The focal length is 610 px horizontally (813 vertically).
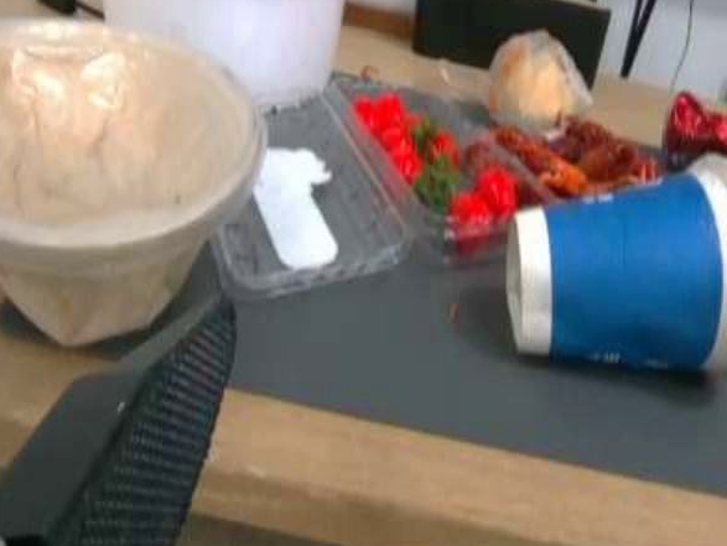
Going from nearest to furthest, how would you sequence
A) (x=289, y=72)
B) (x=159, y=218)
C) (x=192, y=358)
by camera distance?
1. (x=192, y=358)
2. (x=159, y=218)
3. (x=289, y=72)

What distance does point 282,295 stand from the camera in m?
0.308

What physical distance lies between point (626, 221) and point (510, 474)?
0.106 m

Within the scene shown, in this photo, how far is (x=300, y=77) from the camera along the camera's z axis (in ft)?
1.589

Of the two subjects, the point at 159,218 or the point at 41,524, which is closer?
the point at 41,524

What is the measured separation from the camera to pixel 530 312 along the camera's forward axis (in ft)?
0.905

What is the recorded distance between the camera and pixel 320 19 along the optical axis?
472 millimetres

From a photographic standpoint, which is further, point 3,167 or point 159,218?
point 3,167

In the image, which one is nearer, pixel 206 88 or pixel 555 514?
pixel 555 514

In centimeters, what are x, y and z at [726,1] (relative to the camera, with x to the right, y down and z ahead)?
(167.7, -94.0, 257.4)

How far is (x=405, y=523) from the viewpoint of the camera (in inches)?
8.81

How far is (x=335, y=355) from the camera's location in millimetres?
279

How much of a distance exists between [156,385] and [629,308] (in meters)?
0.231

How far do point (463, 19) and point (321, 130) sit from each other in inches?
12.10

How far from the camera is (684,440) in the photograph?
262mm

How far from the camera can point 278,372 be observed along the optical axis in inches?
10.51

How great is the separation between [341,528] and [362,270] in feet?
0.368

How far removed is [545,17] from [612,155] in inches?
11.11

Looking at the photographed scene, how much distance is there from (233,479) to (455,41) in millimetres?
538

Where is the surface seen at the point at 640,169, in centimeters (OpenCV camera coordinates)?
(20.2, -5.6, 41.7)

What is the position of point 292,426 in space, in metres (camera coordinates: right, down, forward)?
(-0.027, 0.046, 0.245)

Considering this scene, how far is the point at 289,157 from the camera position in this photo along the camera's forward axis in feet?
1.359

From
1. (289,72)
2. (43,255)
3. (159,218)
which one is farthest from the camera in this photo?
(289,72)
